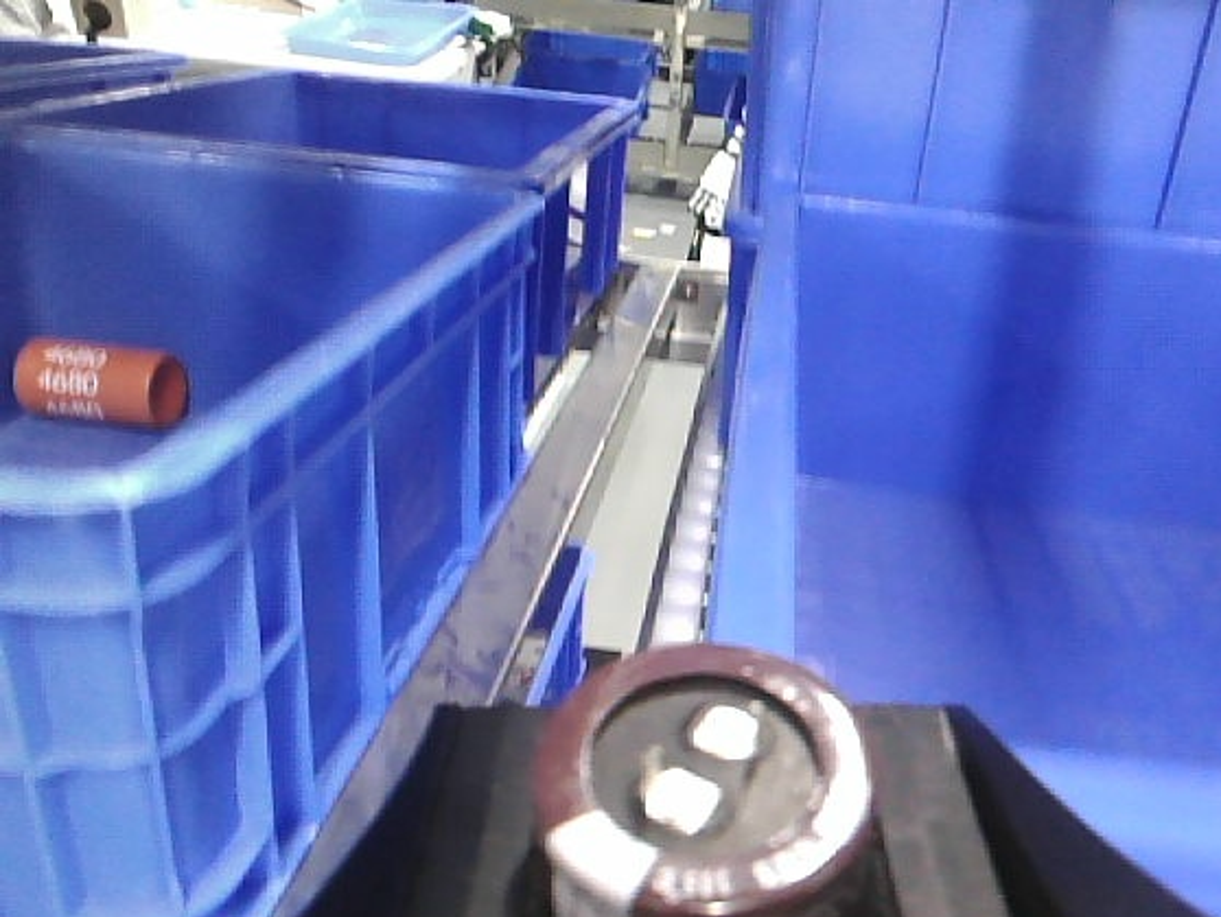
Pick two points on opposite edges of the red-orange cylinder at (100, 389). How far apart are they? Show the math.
Physical size: about 4.3 cm
Endpoints: (97, 422), (106, 345)
Size in pixels = sqrt((106 - 97)^2 + (422 - 345)^2) = 78 px
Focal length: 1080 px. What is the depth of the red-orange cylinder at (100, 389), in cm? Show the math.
Depth = focal length * physical size / size in pixels = 1080 * 4.3 / 78 = 59.5 cm
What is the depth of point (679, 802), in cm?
8.6
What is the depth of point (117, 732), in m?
0.273
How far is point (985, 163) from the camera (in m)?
0.585
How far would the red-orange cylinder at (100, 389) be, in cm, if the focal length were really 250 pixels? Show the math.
Depth = focal length * physical size / size in pixels = 250 * 4.3 / 78 = 13.8 cm
